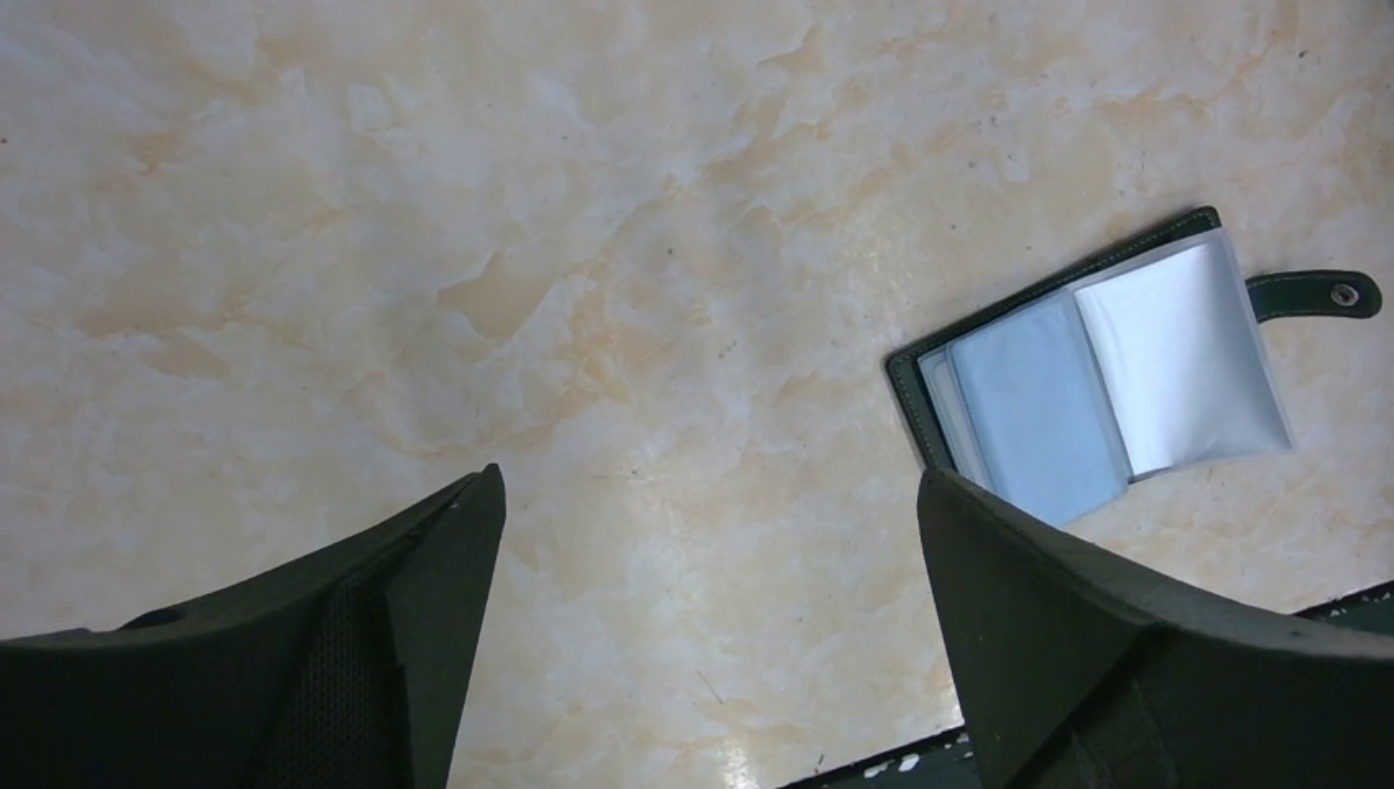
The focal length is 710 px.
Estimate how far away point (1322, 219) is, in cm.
31.7
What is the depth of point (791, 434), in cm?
29.6
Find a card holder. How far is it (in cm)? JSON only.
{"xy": [1095, 385], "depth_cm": 30.2}
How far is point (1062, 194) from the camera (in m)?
0.297
